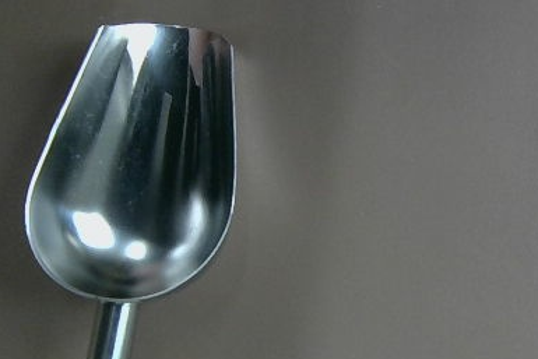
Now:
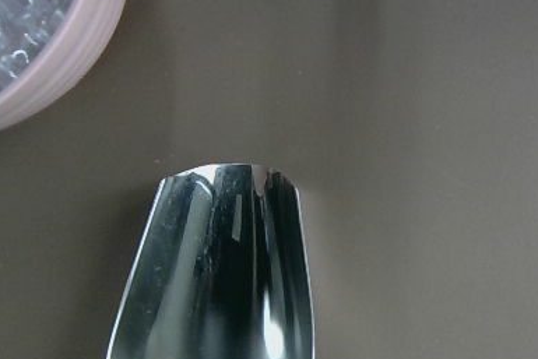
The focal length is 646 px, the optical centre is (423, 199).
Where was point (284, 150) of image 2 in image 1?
[226, 18]
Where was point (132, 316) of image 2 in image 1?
[59, 156]
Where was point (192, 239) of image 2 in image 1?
[125, 91]
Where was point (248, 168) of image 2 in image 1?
[186, 31]
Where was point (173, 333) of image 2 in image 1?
[99, 178]
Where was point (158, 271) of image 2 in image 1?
[89, 117]
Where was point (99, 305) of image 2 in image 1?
[33, 155]
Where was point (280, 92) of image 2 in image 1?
out of view
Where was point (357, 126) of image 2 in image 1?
[300, 0]
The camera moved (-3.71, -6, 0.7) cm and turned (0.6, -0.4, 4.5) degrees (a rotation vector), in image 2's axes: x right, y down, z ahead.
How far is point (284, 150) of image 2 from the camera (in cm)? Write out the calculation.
Match in image 1: (226, 18)
Lens distortion: small
Corrected for the turn = (226, 18) rotated by (-0.6, 0.4, -4.5) degrees = (218, 41)
Disparity in y = 41 - 150 = -109 px
Pixels from centre = 41 - 199 = -158 px
Depth = (focal length * move down - pixels from centre * move ahead) / disparity = (646 * (-6) - (-158) * 0.7) / (-109) = (-3876 - (-110.6)) / (-109) = -3765.4 / (-109) = 34.5 cm
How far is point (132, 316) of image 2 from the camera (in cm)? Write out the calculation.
Match in image 1: (59, 156)
Lens distortion: small
Corrected for the turn = (59, 156) rotated by (-0.6, 0.4, -4.5) degrees = (63, 191)
Disparity in y = 191 - 316 = -125 px
Pixels from centre = 191 - 199 = -8 px
Depth = (focal length * move down - pixels from centre * move ahead) / disparity = (646 * (-6) - (-8) * 0.7) / (-125) = (-3876 - (-5.6)) / (-125) = -3870.4 / (-125) = 31.0 cm
